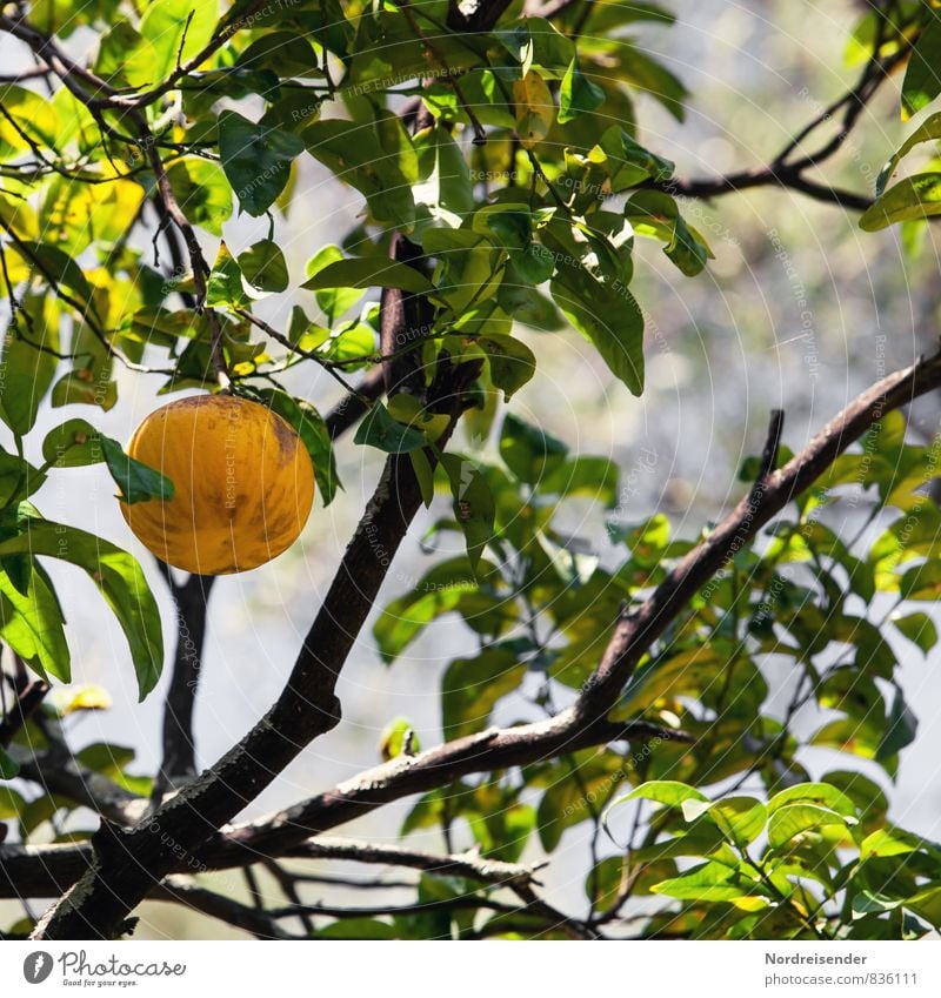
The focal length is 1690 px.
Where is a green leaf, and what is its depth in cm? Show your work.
Location: (605, 321)
Edges: (565, 266), (642, 390)
Apparent size = sqrt((642 - 565)^2 + (390 - 266)^2) = 146 px
Actual size ≈ 6.8 cm
Distance = focal length * actual size / apparent size = 1690 * 6.8 / 146 = 78.7 cm
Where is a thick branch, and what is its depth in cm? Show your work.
Location: (271, 736)
Edges: (73, 938), (473, 369)
Apparent size = sqrt((473 - 73)^2 + (938 - 369)^2) = 696 px
Actual size ≈ 33.6 cm
Distance = focal length * actual size / apparent size = 1690 * 33.6 / 696 = 81.6 cm
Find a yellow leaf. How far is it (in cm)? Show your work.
Location: (533, 109)
Edges: (532, 69), (533, 146)
Apparent size = sqrt((533 - 532)^2 + (146 - 69)^2) = 77 px
Actual size ≈ 3.6 cm
Distance = focal length * actual size / apparent size = 1690 * 3.6 / 77 = 79.0 cm
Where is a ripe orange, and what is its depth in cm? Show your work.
Location: (221, 484)
Edges: (191, 400), (252, 567)
Apparent size = sqrt((252 - 191)^2 + (567 - 400)^2) = 178 px
Actual size ≈ 7.9 cm
Distance = focal length * actual size / apparent size = 1690 * 7.9 / 178 = 75.0 cm
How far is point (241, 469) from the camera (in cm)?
73.9
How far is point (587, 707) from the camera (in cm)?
86.2
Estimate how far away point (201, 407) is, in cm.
74.6
